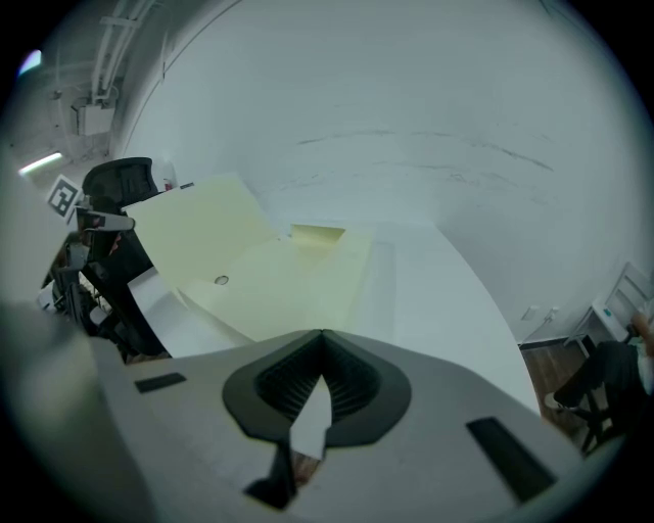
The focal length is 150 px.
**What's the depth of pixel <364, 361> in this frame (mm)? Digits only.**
66

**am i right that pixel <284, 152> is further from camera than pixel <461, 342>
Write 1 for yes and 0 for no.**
1

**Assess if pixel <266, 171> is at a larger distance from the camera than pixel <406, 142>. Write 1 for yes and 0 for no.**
1

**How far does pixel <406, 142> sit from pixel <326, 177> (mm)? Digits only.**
300

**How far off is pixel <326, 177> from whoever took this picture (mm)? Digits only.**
534

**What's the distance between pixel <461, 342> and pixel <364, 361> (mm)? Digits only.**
176

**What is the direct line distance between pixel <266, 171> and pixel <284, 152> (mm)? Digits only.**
120

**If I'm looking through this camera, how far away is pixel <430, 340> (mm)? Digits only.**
156

